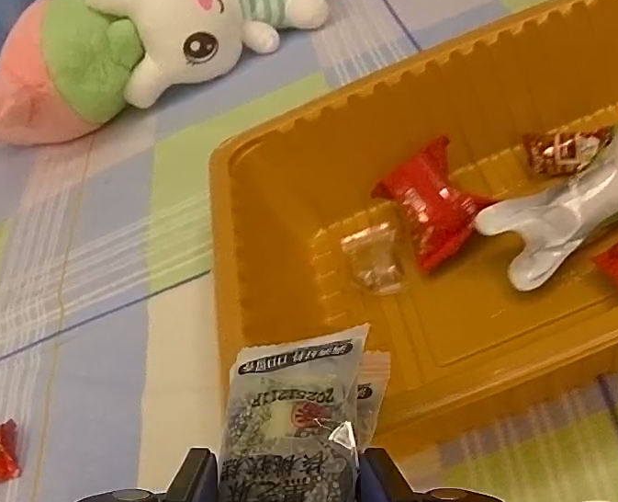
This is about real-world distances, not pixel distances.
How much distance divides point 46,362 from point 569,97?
1.172 feet

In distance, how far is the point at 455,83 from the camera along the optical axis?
14.14 inches

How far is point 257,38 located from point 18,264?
278mm

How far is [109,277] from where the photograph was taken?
44.7 cm

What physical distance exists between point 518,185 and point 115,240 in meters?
0.278

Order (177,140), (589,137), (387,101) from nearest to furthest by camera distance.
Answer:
(589,137)
(387,101)
(177,140)

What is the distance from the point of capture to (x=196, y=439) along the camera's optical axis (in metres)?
0.325

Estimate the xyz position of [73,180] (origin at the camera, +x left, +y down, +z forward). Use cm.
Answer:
(20.6, -6.4, 57.9)

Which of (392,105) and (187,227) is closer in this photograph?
(392,105)

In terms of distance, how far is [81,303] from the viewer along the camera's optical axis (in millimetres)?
443

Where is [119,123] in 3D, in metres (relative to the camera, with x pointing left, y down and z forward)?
(0.174, -0.120, 0.616)

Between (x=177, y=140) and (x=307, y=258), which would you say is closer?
(x=307, y=258)

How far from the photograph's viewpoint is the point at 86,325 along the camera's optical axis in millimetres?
426

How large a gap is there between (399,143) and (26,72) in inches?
13.95

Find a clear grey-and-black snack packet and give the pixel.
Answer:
(290, 493)

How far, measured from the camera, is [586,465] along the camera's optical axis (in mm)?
238

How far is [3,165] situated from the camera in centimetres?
68.5

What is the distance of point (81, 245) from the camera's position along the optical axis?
493mm
